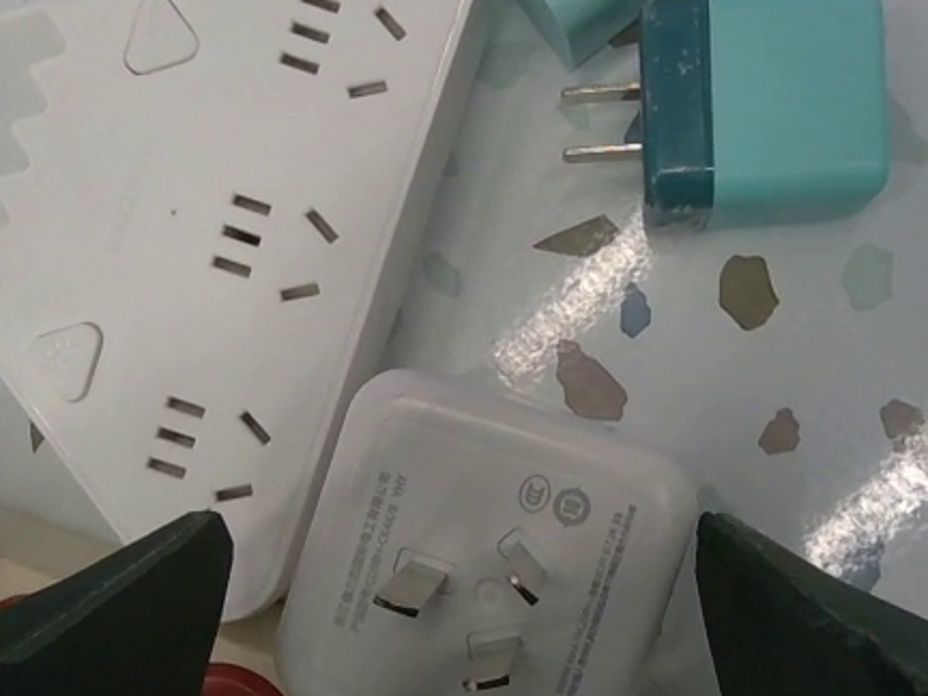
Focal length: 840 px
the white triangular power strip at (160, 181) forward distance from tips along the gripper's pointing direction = 0.059m
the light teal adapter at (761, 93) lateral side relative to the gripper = right
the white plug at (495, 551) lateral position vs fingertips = right by 0.006m
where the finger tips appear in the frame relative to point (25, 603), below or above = above
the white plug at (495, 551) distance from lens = 0.125m
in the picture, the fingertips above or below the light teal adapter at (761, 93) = below
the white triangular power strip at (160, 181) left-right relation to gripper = left
